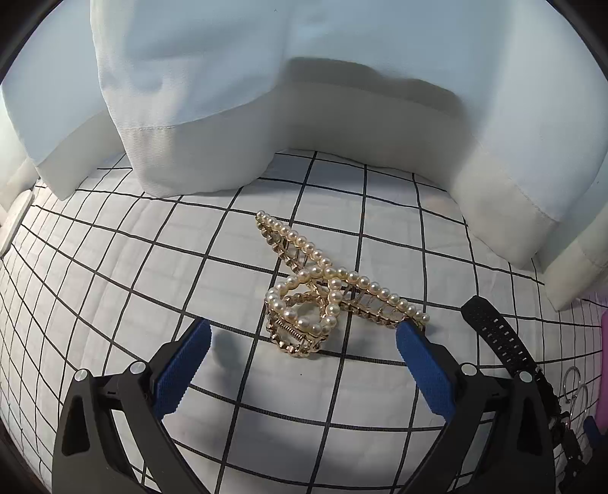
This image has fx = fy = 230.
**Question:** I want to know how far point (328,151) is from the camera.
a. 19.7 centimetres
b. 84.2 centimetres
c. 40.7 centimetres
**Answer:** a. 19.7 centimetres

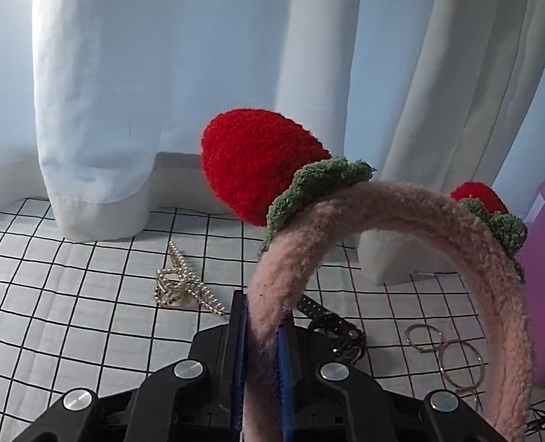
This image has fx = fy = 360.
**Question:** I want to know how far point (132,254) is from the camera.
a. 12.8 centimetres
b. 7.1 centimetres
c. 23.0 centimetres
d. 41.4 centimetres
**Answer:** d. 41.4 centimetres

